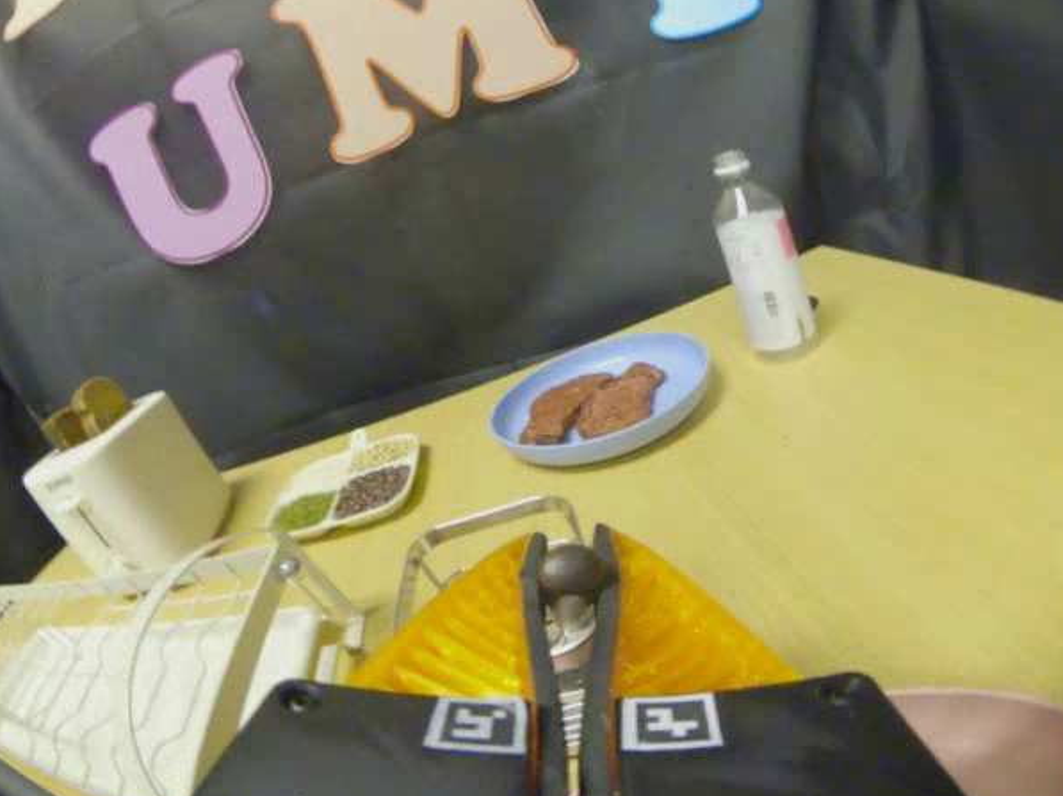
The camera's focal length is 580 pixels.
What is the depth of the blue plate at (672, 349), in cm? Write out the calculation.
Real size ≈ 20.6 cm
Edge pixels: (496, 436), (709, 365)
Size in the image = √((709 − 496)² + (436 − 365)²) = 225 px
Depth = focal length × real size / size in the image = 580 × 20.6 / 225 = 53.1 cm
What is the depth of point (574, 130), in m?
0.75
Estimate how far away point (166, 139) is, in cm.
66.9
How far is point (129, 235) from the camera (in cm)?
69.7
